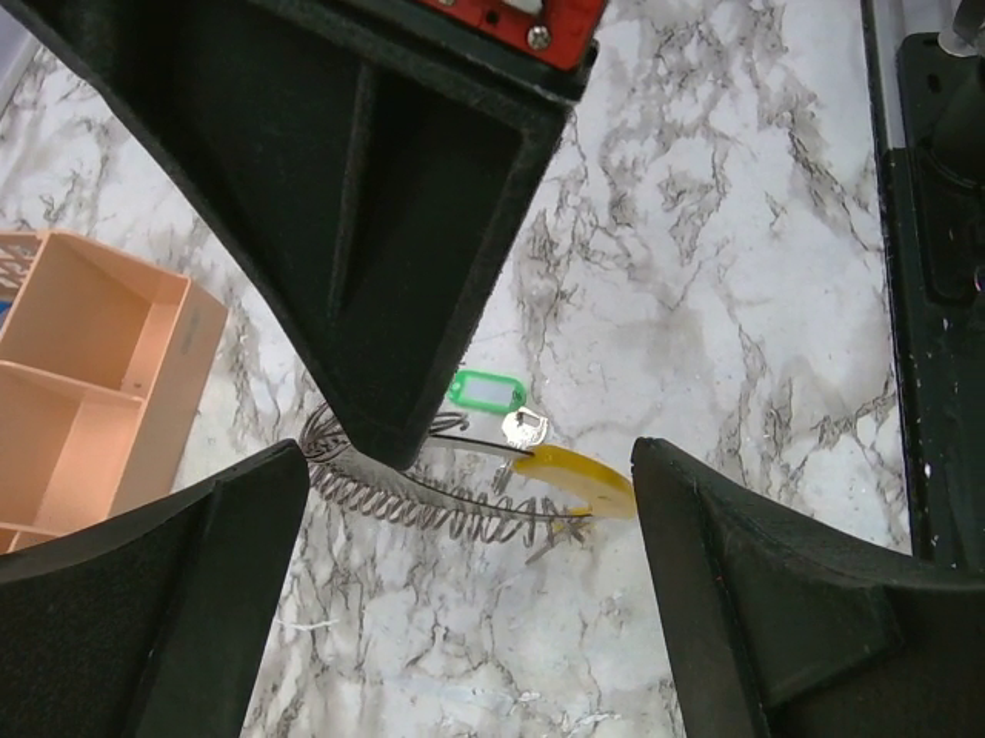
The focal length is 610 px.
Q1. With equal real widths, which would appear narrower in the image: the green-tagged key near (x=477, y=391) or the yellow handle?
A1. The green-tagged key.

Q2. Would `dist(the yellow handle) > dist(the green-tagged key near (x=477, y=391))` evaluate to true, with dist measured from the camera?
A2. No.

